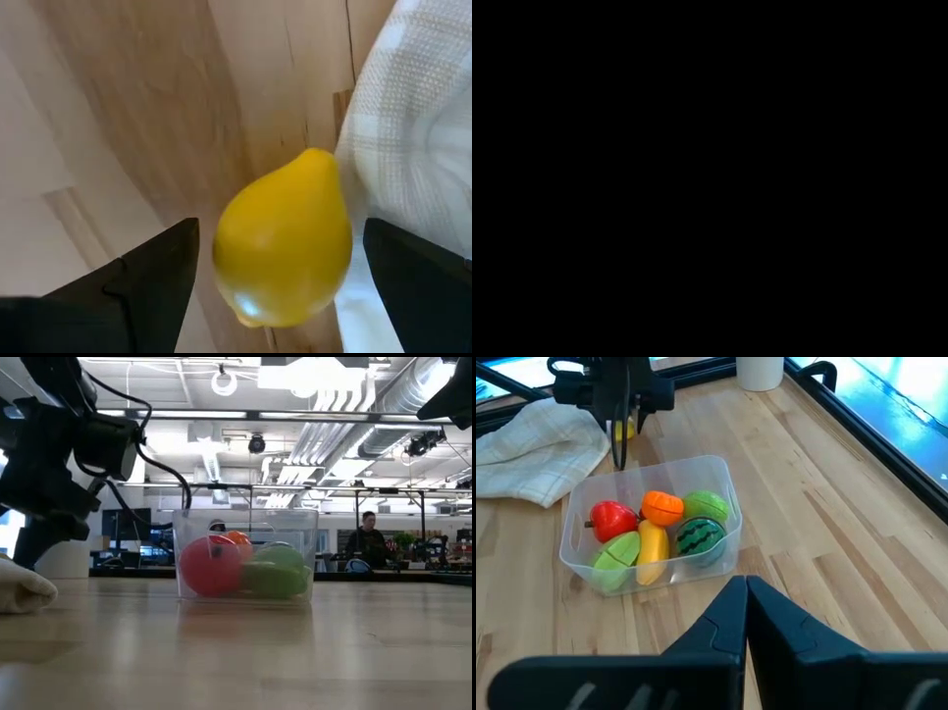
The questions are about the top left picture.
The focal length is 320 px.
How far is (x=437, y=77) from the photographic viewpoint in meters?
0.095

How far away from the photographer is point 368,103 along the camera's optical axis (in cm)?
10.1

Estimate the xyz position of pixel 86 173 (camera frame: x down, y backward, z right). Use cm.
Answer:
(-0.1, -11.0, -5.0)

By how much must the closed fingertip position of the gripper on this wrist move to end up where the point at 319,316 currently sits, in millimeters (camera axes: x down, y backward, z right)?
(52, -52, 25)

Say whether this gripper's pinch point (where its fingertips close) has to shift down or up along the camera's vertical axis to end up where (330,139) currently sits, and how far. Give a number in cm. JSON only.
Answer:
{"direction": "up", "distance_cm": 3.4}

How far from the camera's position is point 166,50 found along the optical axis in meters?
0.096

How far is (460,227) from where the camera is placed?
0.332ft

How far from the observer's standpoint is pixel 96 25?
91 mm

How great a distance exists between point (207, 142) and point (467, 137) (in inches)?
3.52

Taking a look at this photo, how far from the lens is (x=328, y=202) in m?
0.095

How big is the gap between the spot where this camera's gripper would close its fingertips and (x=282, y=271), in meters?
0.020

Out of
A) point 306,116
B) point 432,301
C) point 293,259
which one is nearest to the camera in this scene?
point 432,301

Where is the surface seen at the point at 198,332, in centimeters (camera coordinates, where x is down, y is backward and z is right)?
(7.6, -15.4, -1.8)

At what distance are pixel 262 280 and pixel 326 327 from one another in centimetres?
9.7

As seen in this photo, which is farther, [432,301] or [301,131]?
[301,131]

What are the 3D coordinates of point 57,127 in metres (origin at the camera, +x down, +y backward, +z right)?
(-0.015, -0.102, -0.055)

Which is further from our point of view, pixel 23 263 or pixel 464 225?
pixel 23 263

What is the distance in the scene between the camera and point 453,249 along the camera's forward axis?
0.334 feet

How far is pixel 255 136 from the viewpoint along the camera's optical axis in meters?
0.113

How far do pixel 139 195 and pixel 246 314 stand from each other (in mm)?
55

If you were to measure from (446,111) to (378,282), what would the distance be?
60mm

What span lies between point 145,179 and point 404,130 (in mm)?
89

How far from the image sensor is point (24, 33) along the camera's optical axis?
90 mm

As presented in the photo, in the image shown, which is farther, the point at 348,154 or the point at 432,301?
the point at 348,154

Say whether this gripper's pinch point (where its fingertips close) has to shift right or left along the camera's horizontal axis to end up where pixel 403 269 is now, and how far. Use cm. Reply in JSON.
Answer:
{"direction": "right", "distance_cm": 2.6}

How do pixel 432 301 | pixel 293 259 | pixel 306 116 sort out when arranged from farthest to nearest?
pixel 306 116, pixel 293 259, pixel 432 301
